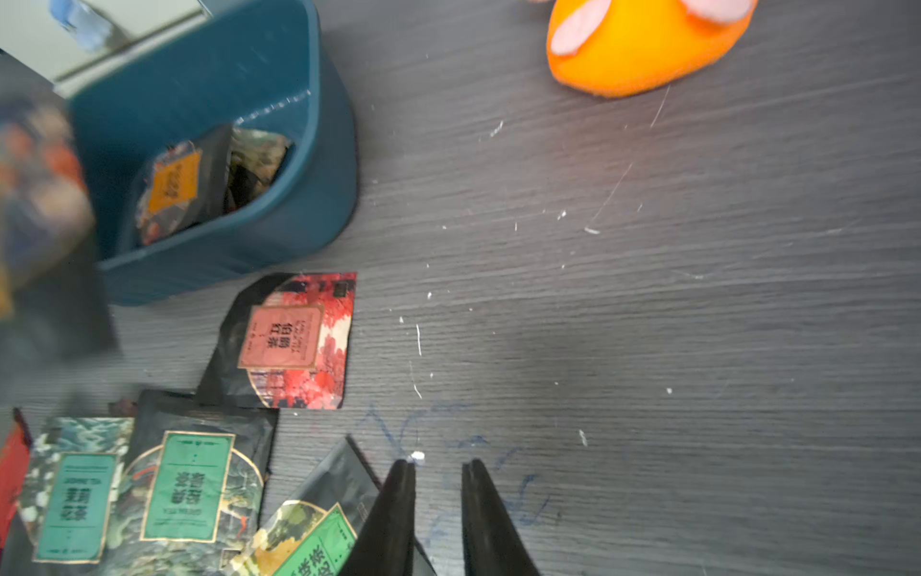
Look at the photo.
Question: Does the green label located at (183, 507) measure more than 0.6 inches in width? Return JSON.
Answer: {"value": true}

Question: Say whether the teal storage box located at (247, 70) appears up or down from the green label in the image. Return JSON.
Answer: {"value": "up"}

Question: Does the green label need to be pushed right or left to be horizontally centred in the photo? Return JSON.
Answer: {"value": "right"}

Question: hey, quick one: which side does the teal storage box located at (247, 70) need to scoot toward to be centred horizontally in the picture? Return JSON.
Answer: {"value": "right"}

